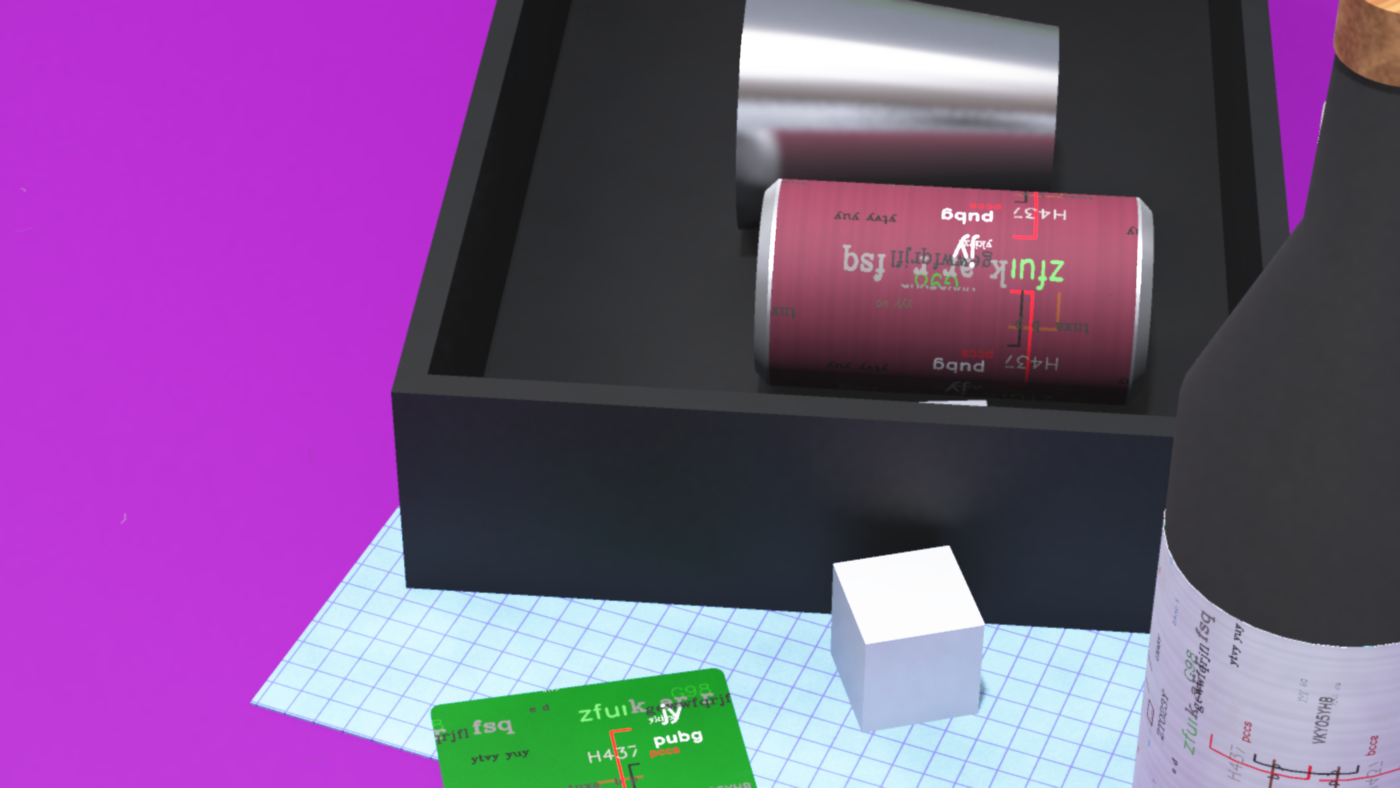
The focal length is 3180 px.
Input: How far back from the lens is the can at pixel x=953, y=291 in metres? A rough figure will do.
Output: 0.98 m.
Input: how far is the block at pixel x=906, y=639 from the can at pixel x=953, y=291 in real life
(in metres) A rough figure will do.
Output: 0.14 m.
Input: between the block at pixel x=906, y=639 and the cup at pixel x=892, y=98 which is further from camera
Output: The cup.
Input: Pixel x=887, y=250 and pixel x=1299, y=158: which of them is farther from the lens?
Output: Pixel x=1299, y=158.
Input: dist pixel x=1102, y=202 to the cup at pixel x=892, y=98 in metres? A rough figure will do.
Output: 0.09 m.
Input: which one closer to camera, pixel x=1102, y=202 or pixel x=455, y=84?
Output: Pixel x=1102, y=202.
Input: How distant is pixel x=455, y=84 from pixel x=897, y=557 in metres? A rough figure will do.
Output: 0.34 m.
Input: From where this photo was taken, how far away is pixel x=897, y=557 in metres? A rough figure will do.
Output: 0.91 m.
